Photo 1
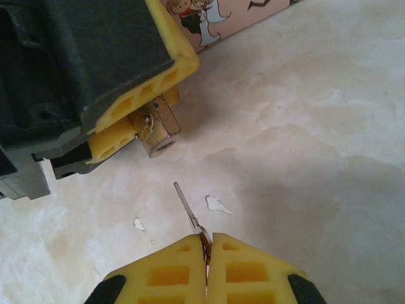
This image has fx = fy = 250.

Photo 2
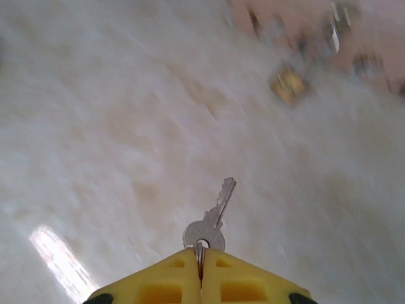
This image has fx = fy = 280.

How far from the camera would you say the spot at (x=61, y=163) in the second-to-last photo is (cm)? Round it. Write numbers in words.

Eleven centimetres.

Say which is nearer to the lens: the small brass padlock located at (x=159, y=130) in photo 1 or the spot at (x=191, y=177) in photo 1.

The small brass padlock located at (x=159, y=130) in photo 1.

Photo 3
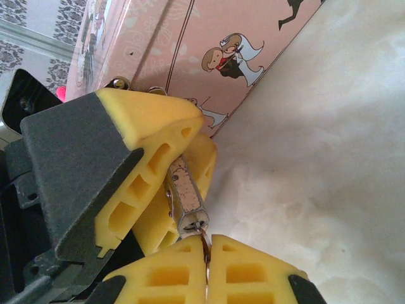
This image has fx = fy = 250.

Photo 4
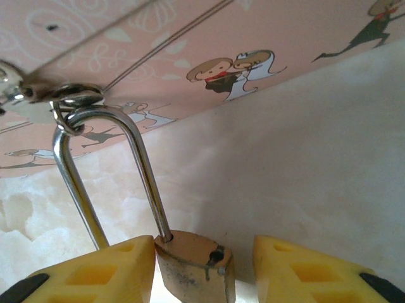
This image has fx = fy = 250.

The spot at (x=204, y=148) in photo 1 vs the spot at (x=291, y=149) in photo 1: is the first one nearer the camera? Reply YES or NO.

NO.

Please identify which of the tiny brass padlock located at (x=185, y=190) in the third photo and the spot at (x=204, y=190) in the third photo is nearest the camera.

The tiny brass padlock located at (x=185, y=190) in the third photo.

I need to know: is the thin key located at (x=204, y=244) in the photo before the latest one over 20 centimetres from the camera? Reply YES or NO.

NO.

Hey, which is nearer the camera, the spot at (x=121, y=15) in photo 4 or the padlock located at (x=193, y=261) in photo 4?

The spot at (x=121, y=15) in photo 4.

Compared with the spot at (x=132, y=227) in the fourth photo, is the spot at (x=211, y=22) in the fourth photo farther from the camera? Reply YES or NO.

NO.

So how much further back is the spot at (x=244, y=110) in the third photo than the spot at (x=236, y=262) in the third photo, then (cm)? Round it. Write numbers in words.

Nine centimetres.

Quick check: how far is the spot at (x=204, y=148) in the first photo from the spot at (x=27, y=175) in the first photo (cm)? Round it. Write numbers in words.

Eight centimetres.

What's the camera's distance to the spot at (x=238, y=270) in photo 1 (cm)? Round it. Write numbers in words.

Seven centimetres.

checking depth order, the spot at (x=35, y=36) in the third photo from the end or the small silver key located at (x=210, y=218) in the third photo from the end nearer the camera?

The small silver key located at (x=210, y=218) in the third photo from the end.

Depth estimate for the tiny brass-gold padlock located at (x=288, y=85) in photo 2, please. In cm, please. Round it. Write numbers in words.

Twenty-seven centimetres.

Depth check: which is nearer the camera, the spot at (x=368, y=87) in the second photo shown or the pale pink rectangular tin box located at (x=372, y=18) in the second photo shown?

The pale pink rectangular tin box located at (x=372, y=18) in the second photo shown.

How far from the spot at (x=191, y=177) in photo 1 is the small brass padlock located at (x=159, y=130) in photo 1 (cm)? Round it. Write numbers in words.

Four centimetres.

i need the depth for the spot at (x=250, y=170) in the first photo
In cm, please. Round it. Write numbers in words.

Twelve centimetres.

